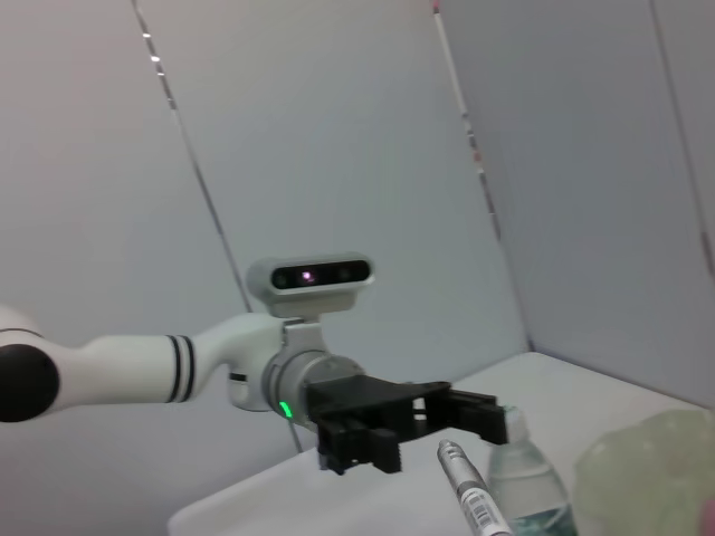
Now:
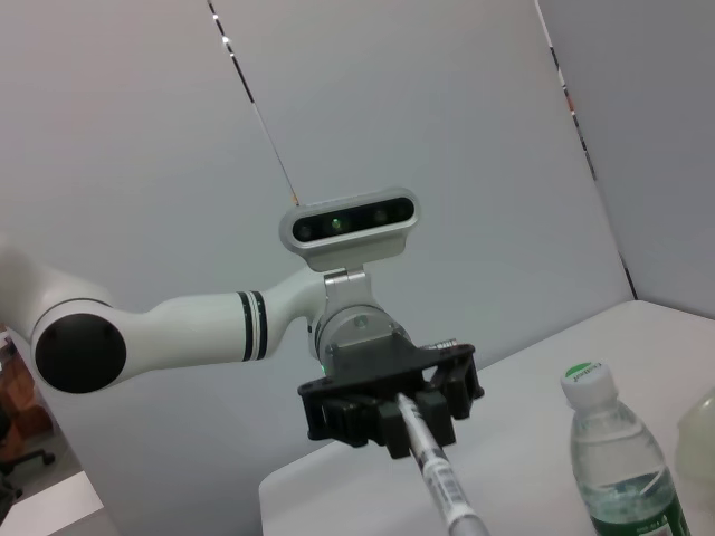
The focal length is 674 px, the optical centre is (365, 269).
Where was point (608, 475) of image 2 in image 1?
[520, 508]
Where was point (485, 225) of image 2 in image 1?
[402, 275]
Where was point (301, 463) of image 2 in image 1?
[211, 505]
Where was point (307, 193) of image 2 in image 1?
[235, 236]
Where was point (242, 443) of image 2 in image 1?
[152, 484]
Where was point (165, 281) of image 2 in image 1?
[84, 316]
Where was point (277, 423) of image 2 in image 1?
[189, 464]
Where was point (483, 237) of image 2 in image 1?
[400, 287]
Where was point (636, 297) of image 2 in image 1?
[532, 349]
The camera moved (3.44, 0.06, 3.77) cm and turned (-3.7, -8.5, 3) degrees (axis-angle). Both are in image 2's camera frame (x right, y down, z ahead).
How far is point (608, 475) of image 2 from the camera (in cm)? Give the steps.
Same point in image 1: (520, 508)
Lens distortion: small
With the camera's turn undone = (520, 508) rotated by (3.7, 8.5, -3) degrees = (637, 459)
Parallax in x = 637 - 608 = 29 px
Pixels from centre = 637 - 365 = 272 px
Depth = (focal length * move right - pixels from centre * move ahead) / parallax = (674 * 3.44 - 272 * 3.77) / 29 = (2318.56 - 1025.44) / 29 = 1293.12 / 29 = 44.6 cm
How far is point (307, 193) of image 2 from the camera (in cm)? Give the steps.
Same point in image 1: (235, 236)
Lens distortion: small
With the camera's turn undone = (235, 236) rotated by (3.7, 8.5, -3) degrees = (334, 197)
Parallax in x = 334 - 307 = 27 px
Pixels from centre = 334 - 365 = -31 px
Depth = (focal length * move right - pixels from centre * move ahead) / parallax = (674 * 3.44 - (-31) * 3.77) / 27 = (2318.56 - (-116.87)) / 27 = 2435.43 / 27 = 90.2 cm
